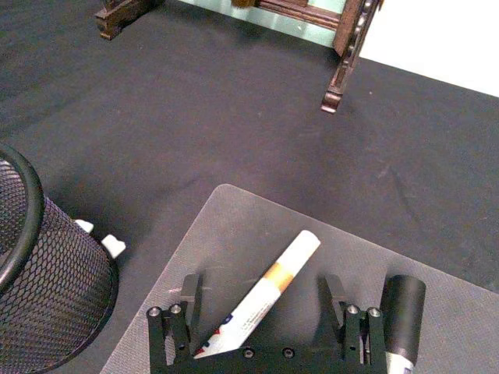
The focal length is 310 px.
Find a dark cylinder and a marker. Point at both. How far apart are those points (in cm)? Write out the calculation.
Dark cylinder: pixel (405, 299), depth ≈ 17.2 cm
Marker: pixel (268, 291), depth ≈ 17.7 cm
Difference in the image plane ≈ 7.7 cm
Depth difference = 17.7 - 17.2 = 0.5 cm
Straight-line distance = √(difference in the image plane² + depth difference²) = √(7.7² + 0.5²) = 7.7 cm
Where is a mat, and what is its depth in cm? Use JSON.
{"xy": [235, 226], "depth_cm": 21.2}
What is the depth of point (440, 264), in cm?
20.3
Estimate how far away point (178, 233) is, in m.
0.209
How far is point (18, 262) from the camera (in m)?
0.098
